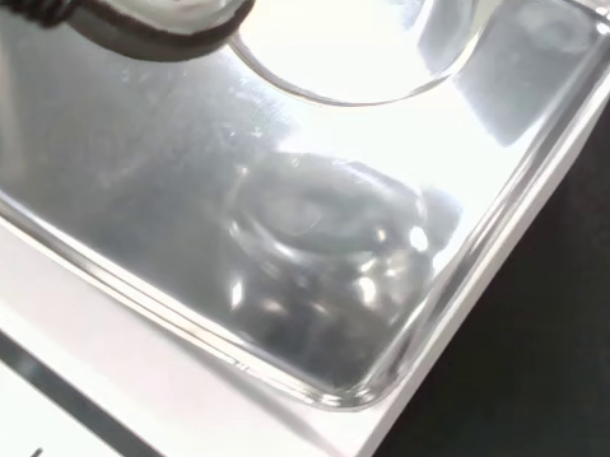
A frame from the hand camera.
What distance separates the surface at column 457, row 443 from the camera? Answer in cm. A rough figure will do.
About 23 cm from the camera.
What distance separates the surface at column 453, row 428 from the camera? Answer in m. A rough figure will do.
It's roughly 0.24 m from the lens.
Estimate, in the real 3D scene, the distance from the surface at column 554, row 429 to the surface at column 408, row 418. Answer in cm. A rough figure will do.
Roughly 4 cm.
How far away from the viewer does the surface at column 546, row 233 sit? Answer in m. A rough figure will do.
Its depth is about 0.27 m.
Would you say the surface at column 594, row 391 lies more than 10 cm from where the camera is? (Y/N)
Y
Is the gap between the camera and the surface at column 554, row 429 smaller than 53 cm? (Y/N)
Y
